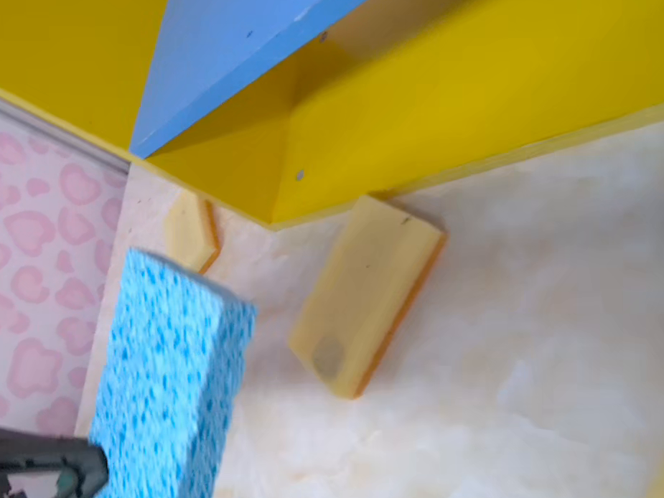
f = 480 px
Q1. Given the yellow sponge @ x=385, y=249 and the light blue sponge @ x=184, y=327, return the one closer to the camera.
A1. the light blue sponge

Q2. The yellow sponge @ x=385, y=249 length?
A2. approx. 11.1cm

